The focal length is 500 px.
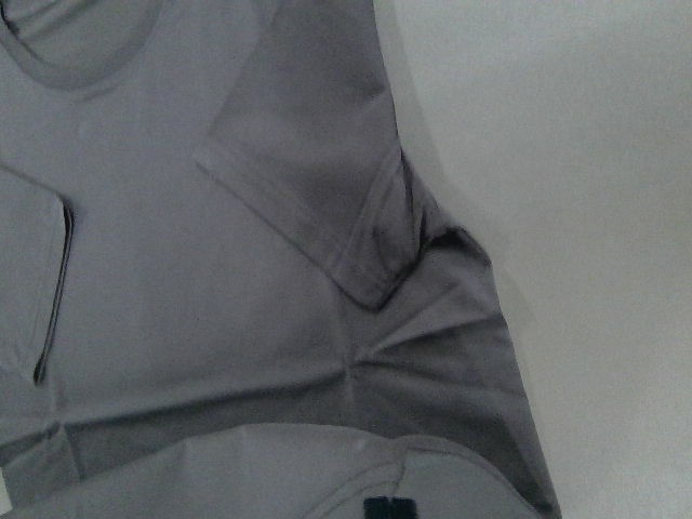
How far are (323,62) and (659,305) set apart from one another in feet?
0.80

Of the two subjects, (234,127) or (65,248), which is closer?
(234,127)

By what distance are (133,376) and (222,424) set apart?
90 millimetres

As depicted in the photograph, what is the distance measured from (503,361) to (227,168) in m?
0.23

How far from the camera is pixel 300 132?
33.2cm

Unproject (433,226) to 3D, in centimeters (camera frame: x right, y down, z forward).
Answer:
(5.3, -1.9, 31.0)

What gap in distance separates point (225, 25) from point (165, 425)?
30.4cm

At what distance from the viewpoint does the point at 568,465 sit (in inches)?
11.67

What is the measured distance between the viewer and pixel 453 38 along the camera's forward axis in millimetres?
296

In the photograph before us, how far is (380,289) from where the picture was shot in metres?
0.32

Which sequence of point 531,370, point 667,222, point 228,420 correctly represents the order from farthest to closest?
point 228,420 → point 531,370 → point 667,222

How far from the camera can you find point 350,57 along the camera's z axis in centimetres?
31.6

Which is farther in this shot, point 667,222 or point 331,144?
point 331,144

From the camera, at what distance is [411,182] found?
12.30 inches

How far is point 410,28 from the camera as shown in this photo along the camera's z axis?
0.996ft

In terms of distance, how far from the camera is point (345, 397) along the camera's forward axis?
0.34 meters

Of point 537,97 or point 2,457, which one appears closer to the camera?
point 537,97

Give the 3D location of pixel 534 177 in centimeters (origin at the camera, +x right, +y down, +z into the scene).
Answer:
(10.8, -4.6, 28.8)

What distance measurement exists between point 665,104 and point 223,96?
270 millimetres

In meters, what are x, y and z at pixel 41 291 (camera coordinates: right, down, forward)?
(-0.267, 0.029, 0.436)

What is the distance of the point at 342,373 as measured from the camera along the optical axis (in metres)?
0.34

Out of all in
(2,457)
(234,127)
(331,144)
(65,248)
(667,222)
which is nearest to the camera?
(667,222)

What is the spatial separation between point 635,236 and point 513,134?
8.7 centimetres
